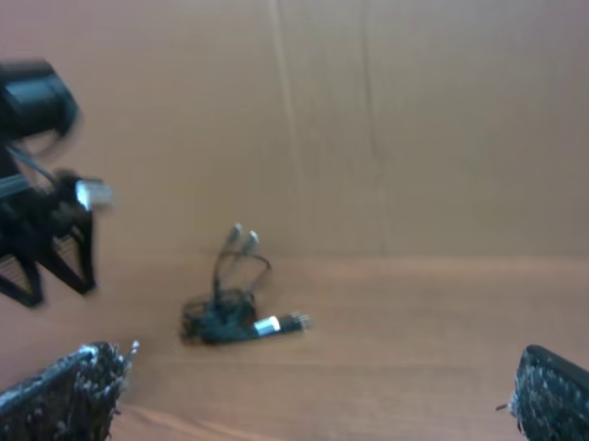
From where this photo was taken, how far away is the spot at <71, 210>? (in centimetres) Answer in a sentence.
Measured from the camera, the spot at <71, 210> is 39.9 centimetres away.

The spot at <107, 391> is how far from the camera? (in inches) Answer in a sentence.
The range from the camera to the spot at <107, 391> is 3.6 inches.

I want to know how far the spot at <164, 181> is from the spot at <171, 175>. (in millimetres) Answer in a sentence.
The spot at <171, 175> lies at a distance from the spot at <164, 181> of about 26 millimetres.

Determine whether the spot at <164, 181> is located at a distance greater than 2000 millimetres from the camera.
nope

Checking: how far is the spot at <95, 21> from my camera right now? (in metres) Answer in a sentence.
The depth of the spot at <95, 21> is 0.758 metres.

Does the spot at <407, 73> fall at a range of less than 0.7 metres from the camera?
yep

